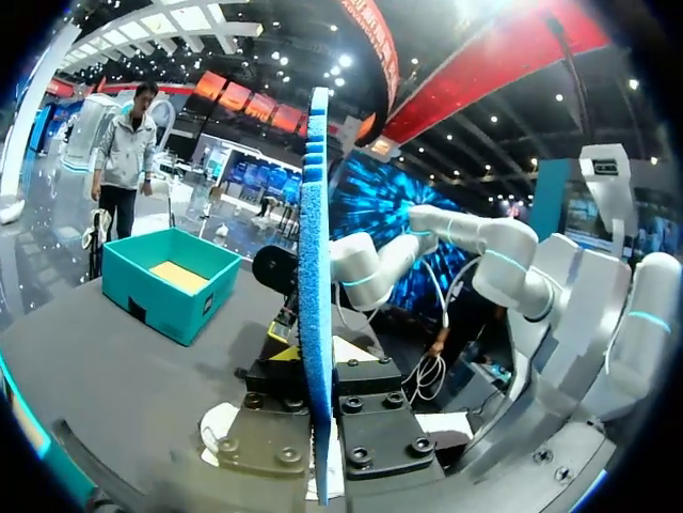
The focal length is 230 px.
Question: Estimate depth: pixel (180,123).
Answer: Pixel (180,123) appears at a camera distance of 4.25 m.

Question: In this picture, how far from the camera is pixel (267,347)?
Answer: From the lens, pixel (267,347) is about 0.56 m away.

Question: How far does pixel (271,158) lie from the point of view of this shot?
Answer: From where the picture was taken, pixel (271,158) is about 5.25 m away.

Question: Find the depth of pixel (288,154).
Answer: The image puts pixel (288,154) at a depth of 5.30 m.

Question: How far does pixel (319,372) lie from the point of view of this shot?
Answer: In this image, the depth of pixel (319,372) is roughly 0.06 m.

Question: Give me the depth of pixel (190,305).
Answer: The estimated depth of pixel (190,305) from the camera is 0.38 m.

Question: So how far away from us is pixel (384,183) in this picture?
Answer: As far as I can tell, pixel (384,183) is 2.74 m from the camera.

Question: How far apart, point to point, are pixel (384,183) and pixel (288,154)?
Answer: The real-world distance between pixel (384,183) and pixel (288,154) is approximately 3.56 m.

